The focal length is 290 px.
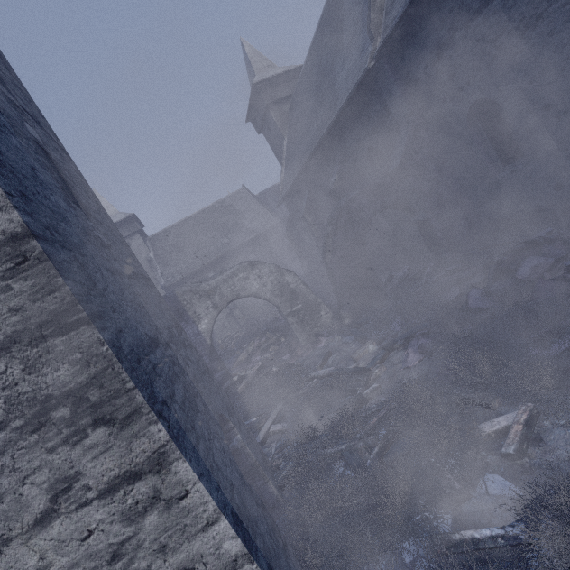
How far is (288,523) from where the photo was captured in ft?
11.4

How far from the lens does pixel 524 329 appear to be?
4.46m

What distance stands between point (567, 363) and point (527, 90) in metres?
6.93

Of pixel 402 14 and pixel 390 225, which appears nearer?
pixel 402 14

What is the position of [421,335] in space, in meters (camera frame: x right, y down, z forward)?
(3.14, 1.17, 6.60)

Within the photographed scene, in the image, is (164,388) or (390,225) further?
(390,225)

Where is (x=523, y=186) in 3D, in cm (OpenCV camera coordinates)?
(662, -273, 800)

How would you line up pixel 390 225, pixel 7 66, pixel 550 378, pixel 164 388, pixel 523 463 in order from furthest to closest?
pixel 390 225
pixel 7 66
pixel 550 378
pixel 523 463
pixel 164 388

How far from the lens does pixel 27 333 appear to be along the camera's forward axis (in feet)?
5.67

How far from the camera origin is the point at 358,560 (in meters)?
2.95

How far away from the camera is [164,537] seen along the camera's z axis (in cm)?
183

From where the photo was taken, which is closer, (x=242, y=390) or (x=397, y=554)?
(x=397, y=554)

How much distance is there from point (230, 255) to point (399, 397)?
2563 centimetres

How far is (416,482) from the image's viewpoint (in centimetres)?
321

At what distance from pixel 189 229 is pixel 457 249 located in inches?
1078

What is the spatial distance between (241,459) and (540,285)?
19.5 ft

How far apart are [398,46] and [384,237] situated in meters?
7.11

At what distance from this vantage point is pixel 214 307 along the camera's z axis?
1040 cm

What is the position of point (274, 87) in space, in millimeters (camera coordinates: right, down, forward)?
(-766, -14746, 21619)

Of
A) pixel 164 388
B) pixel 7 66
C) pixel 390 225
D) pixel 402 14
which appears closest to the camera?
pixel 164 388

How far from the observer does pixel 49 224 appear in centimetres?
213

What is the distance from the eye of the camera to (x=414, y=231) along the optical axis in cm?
1193

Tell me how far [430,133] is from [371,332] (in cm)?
680
